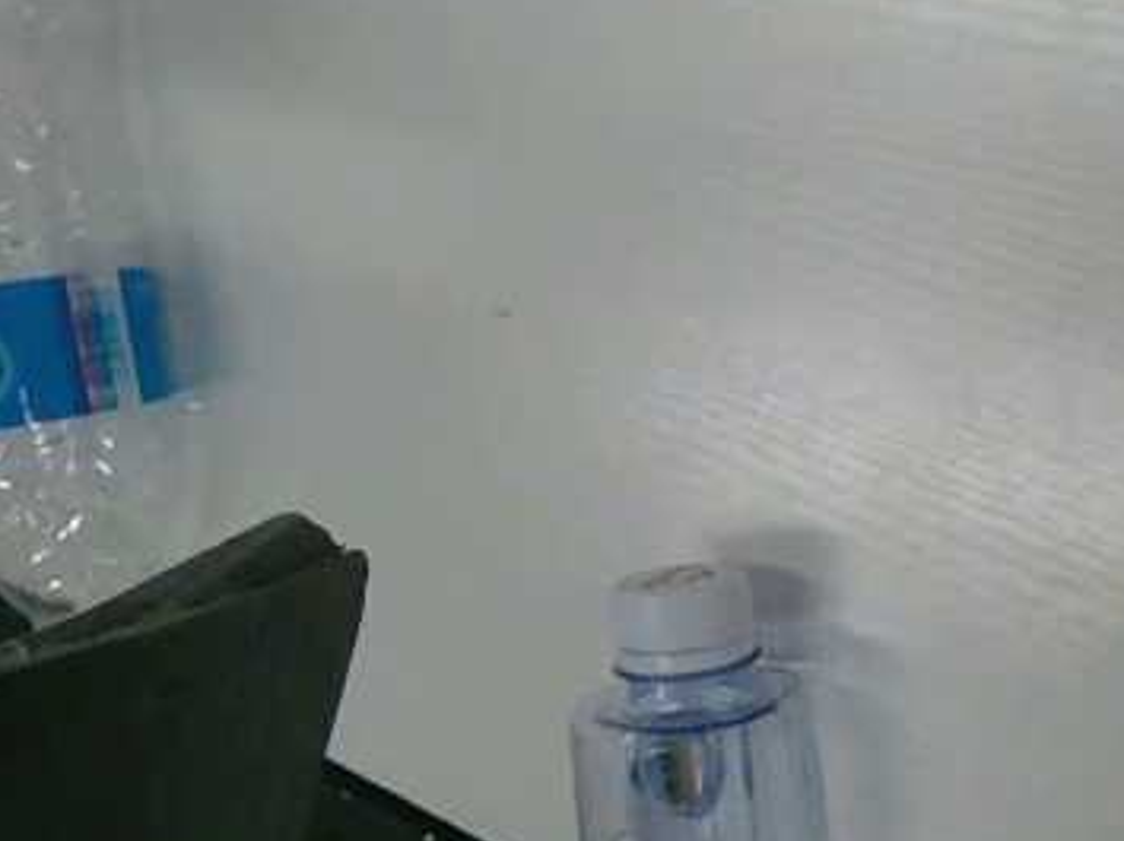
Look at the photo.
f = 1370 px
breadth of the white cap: 31 mm
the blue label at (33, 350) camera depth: 361 mm
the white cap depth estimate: 297 mm
